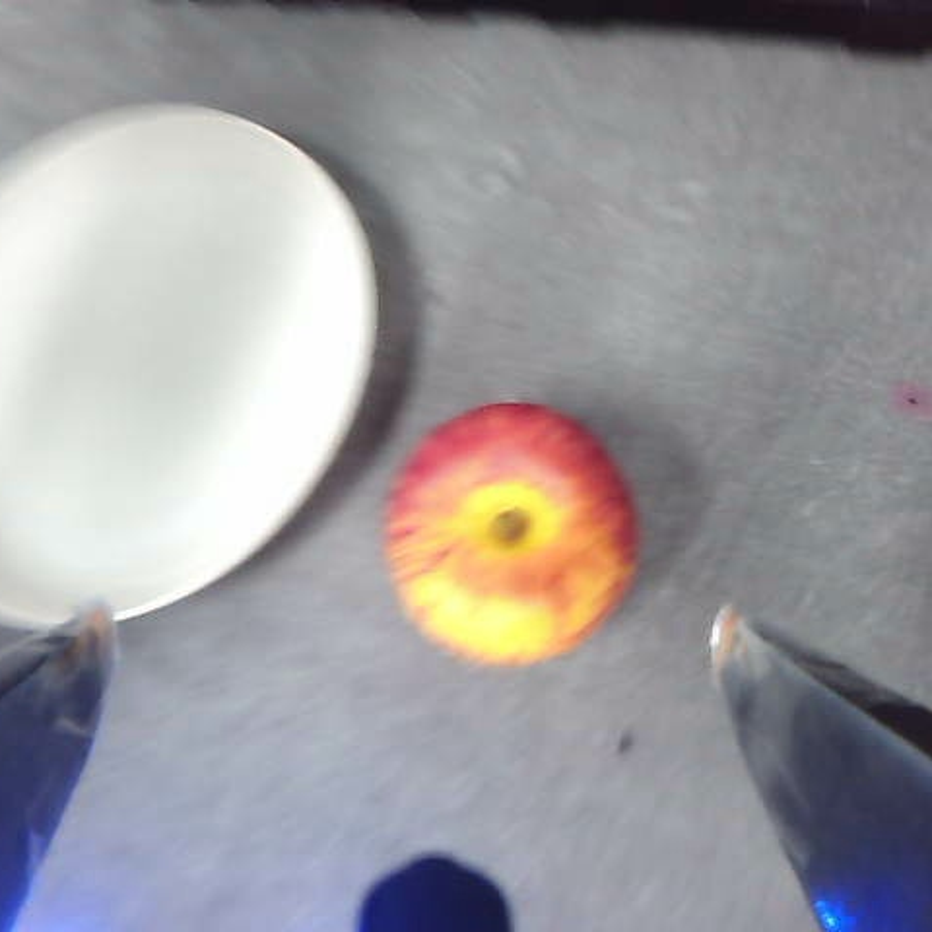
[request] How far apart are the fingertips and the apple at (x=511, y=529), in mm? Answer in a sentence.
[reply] Distance from the claw tips to the apple at (x=511, y=529) is estimated at 95 mm.
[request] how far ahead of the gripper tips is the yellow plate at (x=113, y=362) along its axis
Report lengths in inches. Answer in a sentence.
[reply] Along where the gripper points, the separation between its tips and the yellow plate at (x=113, y=362) is 8.9 in.
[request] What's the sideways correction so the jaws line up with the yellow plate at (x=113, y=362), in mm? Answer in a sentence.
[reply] Relative to the jaws, the side-to-side position of the yellow plate at (x=113, y=362) is 122 mm left.
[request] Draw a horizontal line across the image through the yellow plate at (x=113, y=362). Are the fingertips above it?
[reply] No.
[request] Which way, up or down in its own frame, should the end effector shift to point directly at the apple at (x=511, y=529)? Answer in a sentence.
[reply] To aim directly at the apple at (x=511, y=529), the end effector must shift, in its own frame, down.
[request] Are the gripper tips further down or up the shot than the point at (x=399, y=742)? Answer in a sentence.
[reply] The gripper tips are further up in the shot.
